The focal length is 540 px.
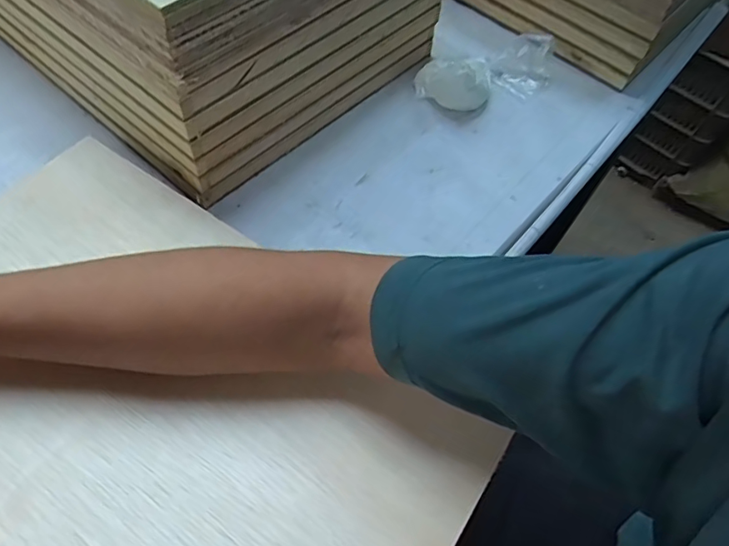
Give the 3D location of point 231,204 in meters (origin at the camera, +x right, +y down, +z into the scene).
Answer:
(-0.110, -0.057, 0.446)

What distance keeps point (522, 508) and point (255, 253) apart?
337 millimetres

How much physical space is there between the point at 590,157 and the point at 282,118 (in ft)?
0.948

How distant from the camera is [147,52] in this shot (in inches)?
13.46

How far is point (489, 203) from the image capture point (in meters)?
0.464

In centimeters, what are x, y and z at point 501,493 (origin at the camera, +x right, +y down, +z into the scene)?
(12.1, 19.4, 47.6)

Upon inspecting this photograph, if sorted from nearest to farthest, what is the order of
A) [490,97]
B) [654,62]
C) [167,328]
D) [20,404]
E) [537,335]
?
[537,335] < [167,328] < [20,404] < [490,97] < [654,62]

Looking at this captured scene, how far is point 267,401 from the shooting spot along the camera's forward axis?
0.334 m

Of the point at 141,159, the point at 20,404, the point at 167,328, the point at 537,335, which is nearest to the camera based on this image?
the point at 537,335

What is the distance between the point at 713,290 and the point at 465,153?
0.304 m

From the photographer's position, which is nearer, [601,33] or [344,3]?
[344,3]

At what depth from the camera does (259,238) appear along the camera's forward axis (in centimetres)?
42.7

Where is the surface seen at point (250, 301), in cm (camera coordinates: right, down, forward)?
(-6.0, 1.5, 28.6)

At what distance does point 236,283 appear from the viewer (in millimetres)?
288

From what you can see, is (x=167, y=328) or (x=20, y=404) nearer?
(x=167, y=328)

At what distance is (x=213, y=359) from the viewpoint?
0.988ft

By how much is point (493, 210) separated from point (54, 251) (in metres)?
0.339

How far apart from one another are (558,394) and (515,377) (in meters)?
0.020

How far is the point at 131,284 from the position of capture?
0.955 feet

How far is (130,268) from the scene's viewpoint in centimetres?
30.1

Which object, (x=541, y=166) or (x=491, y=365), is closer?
(x=491, y=365)

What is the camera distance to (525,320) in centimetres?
24.6

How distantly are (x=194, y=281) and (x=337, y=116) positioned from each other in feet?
0.888
